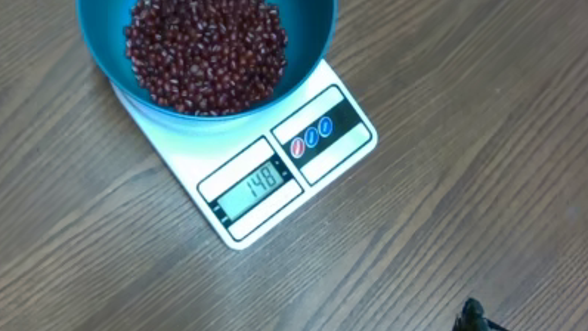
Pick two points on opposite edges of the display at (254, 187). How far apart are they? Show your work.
True span ≈ 5.1 cm
Edges: (225, 210), (276, 171)
Apparent span = √((276 − 225)² + (210 − 171)²) = 64 px
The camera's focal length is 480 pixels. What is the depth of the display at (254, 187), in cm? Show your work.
Depth = focal length × true span ÷ apparent span = 480 × 5.1 ÷ 64 = 38.2 cm
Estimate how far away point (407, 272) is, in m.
0.388
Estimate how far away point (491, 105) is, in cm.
41.7
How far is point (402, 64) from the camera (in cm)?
41.8
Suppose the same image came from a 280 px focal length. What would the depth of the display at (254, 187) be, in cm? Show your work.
Depth = focal length × true span ÷ apparent span = 280 × 5.1 ÷ 64 = 22.3 cm
